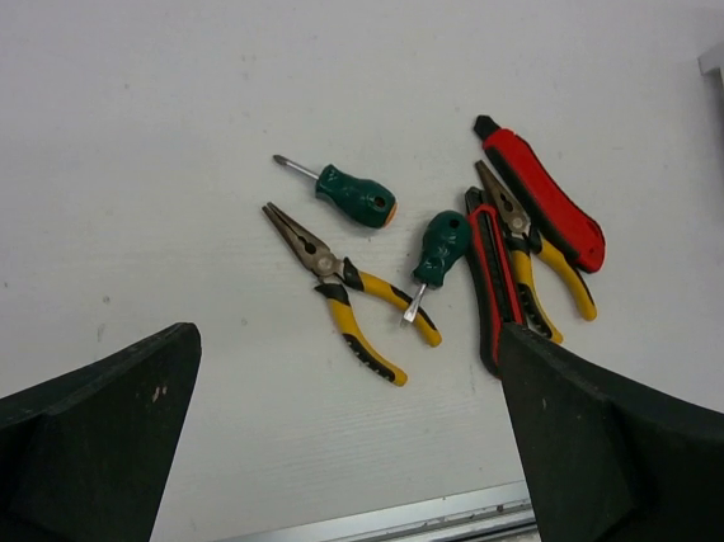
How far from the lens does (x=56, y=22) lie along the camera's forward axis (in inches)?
13.63

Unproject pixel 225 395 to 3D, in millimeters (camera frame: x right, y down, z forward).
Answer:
(-94, 86, 340)

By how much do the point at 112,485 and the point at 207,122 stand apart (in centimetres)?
31.0

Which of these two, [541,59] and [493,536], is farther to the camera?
[541,59]

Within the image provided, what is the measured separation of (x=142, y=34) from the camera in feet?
1.180

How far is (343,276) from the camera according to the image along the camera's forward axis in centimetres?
36.0

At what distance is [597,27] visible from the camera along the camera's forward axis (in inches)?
18.28

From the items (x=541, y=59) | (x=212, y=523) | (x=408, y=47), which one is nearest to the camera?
(x=212, y=523)

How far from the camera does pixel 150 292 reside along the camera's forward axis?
33.7 cm

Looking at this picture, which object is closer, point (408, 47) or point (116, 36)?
point (116, 36)

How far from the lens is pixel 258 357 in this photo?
13.72 inches

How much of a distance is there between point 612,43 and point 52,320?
52.4 cm

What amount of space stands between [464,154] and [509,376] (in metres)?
0.305

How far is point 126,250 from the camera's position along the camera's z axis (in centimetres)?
33.7

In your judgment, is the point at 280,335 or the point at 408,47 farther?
the point at 408,47

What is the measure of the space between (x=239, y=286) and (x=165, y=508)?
6.08 inches

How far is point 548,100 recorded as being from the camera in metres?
0.438

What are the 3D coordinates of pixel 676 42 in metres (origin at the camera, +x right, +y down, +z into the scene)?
(0.311, -0.226, 0.486)

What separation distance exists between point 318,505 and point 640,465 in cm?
31.5

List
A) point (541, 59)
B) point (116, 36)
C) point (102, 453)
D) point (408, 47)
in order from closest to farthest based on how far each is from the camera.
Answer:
point (102, 453) → point (116, 36) → point (408, 47) → point (541, 59)

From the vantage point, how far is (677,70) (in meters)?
0.481

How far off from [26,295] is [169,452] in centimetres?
25.6

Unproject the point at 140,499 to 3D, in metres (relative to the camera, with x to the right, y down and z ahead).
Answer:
(-0.050, 0.052, 0.111)
